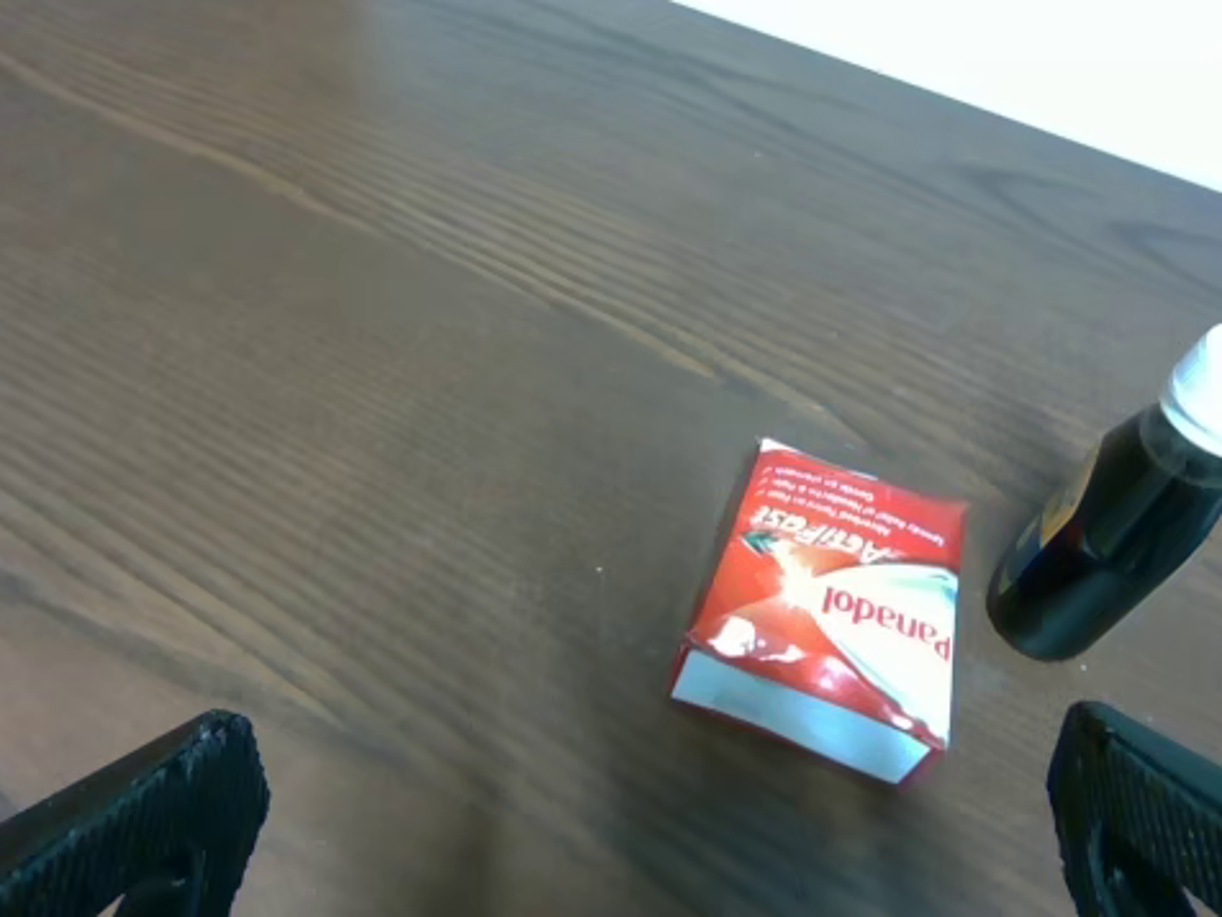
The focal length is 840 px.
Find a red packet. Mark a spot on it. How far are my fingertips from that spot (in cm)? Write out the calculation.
Where the fingertips would meet: at (629, 752), depth ≈ 9.5 cm
Red packet: at (817, 651), depth ≈ 21.9 cm
Forward = object depth - fingertip depth = 21.9 - 9.5 = 12.4 cm
Right of the fingertips ≈ 4.8 cm
Down from the fingertips ≈ 1.7 cm
Total distance = √(forward² + right² + down²) = √(12.4² + 4.8² + 1.7²) = 13.4 cm
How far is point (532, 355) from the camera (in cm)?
32.5
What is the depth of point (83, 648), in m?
0.223
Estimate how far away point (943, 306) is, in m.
0.389
